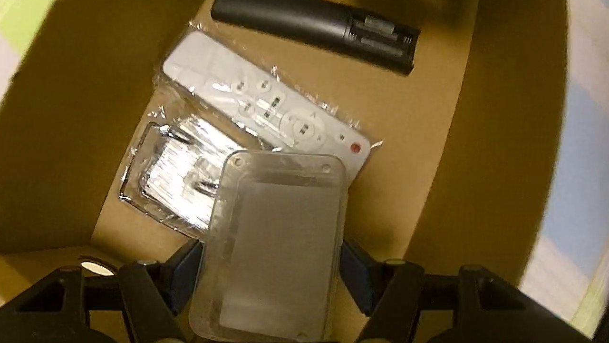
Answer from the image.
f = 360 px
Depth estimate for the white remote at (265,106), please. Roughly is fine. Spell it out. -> nine inches
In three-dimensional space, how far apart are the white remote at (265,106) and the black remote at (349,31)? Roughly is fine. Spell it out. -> three inches
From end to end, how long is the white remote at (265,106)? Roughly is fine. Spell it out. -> six inches
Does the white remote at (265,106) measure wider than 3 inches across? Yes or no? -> no
